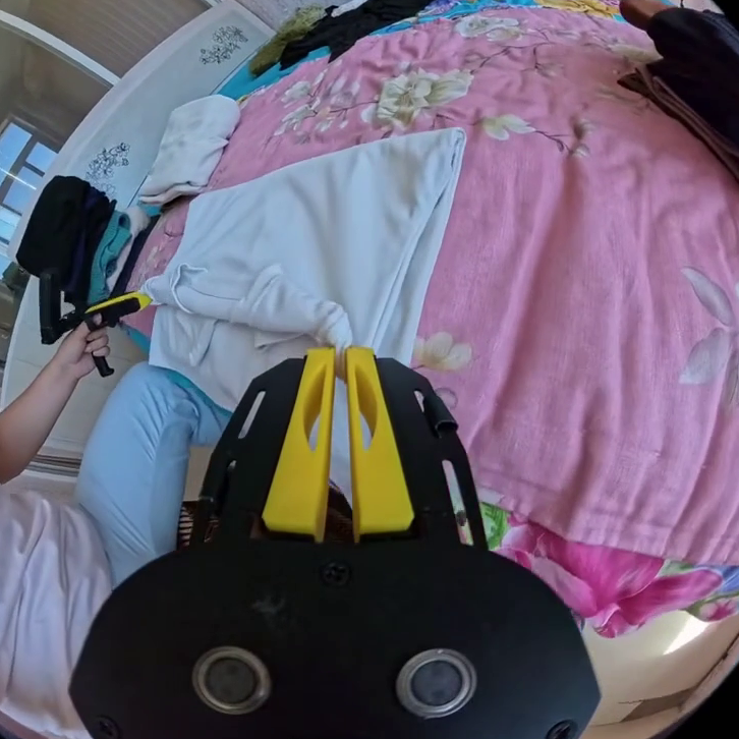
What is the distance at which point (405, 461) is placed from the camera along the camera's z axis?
0.074m

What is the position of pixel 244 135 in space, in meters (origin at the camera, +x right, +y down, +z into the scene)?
(-0.289, -0.565, 0.500)

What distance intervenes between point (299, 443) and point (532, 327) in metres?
0.172

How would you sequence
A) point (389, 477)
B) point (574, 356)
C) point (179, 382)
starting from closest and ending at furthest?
point (389, 477) → point (574, 356) → point (179, 382)

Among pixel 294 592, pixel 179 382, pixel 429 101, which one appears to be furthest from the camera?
pixel 179 382

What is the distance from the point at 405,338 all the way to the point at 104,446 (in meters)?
0.526

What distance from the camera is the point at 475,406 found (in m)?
0.187

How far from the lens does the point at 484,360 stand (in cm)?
18.9

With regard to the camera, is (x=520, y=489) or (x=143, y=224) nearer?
(x=520, y=489)

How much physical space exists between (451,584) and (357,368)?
0.076 m

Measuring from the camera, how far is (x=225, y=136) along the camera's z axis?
514 millimetres

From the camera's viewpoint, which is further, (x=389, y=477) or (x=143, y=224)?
(x=143, y=224)

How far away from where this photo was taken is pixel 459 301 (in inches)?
7.97

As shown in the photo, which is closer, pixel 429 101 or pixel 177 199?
pixel 429 101

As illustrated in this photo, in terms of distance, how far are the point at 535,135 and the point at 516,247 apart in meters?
0.140

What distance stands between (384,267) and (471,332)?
0.276 ft

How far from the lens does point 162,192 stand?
51.1 centimetres

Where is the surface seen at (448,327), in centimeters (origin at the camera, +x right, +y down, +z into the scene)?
(5.8, -3.0, 20.2)

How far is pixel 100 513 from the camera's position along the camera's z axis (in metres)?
0.277

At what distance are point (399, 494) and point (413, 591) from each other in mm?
25

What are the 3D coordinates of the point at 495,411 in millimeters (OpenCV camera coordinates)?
(84, 29, 181)

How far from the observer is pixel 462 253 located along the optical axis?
0.207 metres

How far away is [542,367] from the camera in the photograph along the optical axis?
0.169 m
